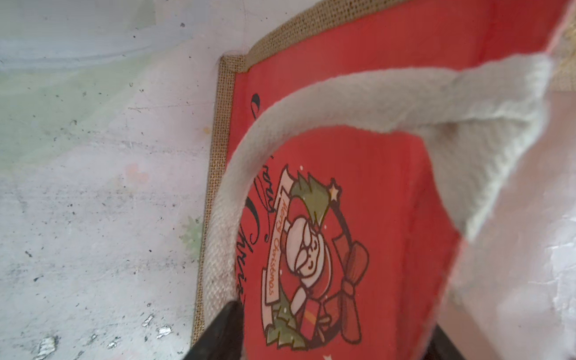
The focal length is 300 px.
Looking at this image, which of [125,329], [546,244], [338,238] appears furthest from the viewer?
[125,329]

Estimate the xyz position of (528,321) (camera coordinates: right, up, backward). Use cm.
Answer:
(16.9, -9.3, -19.7)

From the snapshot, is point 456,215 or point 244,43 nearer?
point 456,215

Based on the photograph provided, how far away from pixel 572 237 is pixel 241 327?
8.63 inches

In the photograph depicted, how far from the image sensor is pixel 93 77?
0.729ft

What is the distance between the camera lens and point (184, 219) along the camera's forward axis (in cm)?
26.3

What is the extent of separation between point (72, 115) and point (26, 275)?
101 mm

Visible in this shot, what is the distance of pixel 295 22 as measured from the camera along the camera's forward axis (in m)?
0.150

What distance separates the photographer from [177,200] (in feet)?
0.847

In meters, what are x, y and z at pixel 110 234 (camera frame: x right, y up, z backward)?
(-0.127, -0.035, -0.240)

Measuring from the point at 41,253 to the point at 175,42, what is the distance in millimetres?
165

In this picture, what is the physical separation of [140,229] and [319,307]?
0.164m

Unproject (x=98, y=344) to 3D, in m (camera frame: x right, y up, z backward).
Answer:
(-0.134, -0.110, -0.246)

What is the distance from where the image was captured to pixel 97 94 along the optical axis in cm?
22.5

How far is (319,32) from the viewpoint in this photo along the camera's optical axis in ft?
0.429

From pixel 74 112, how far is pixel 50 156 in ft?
0.101

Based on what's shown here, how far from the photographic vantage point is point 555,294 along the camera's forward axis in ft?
0.612

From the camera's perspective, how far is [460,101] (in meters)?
0.054

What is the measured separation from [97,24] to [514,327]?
35.7 centimetres

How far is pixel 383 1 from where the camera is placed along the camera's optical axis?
3.52 inches

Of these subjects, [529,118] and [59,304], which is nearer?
[529,118]

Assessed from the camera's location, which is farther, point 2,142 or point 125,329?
point 125,329

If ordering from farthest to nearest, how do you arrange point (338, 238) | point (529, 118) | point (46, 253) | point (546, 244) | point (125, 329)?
1. point (125, 329)
2. point (46, 253)
3. point (546, 244)
4. point (338, 238)
5. point (529, 118)
